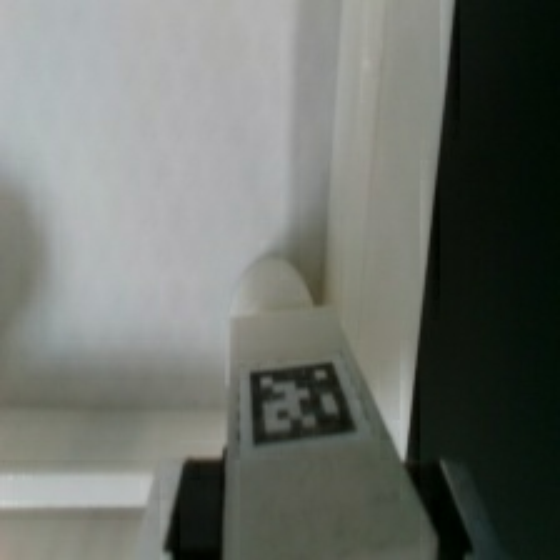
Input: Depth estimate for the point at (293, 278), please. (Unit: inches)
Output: 5.4 in
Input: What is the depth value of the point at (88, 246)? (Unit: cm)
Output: 13.5 cm
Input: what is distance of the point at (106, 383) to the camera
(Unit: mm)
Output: 143 mm
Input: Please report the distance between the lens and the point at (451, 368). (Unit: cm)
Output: 16.3 cm
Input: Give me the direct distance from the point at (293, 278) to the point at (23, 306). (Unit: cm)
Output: 9.2 cm
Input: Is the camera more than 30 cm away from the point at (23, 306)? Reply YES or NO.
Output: NO
